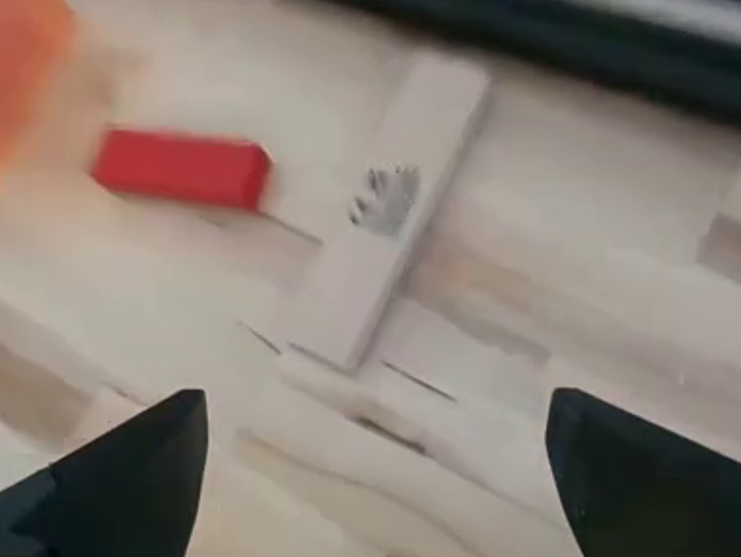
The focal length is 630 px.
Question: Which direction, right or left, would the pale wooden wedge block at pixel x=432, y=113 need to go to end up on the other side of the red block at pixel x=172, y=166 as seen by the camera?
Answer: Left

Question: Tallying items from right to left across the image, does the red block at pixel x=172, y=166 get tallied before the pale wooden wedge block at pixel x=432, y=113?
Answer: No

